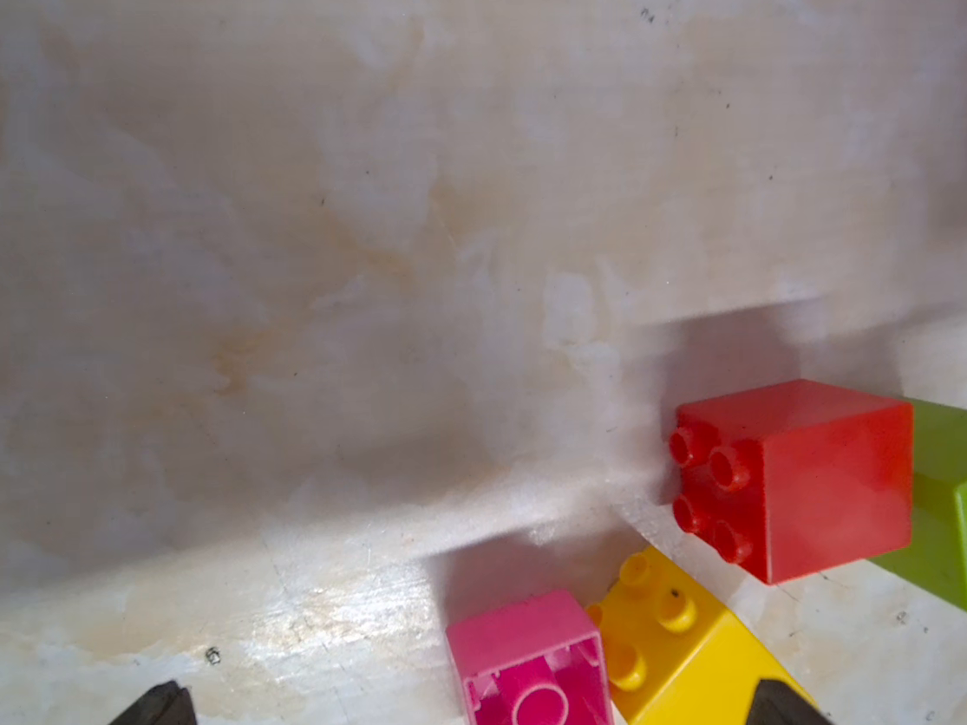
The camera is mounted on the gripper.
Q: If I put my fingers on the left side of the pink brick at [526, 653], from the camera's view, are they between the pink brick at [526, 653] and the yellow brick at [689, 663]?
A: no
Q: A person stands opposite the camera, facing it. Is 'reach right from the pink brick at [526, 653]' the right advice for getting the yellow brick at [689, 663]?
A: no
